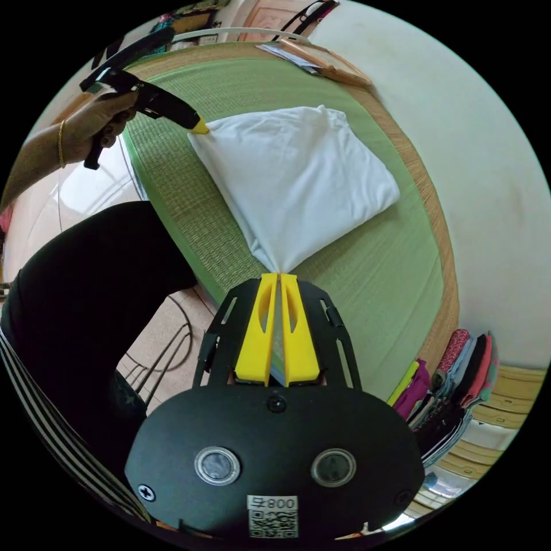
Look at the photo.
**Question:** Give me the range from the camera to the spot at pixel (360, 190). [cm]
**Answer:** 33.3cm

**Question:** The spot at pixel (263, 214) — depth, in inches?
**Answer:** 10.0in

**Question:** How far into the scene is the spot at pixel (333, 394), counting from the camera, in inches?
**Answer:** 1.8in

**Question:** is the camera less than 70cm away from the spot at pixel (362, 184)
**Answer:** yep

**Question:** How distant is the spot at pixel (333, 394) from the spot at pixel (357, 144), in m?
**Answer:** 0.565m

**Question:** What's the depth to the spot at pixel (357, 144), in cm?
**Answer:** 33.8cm

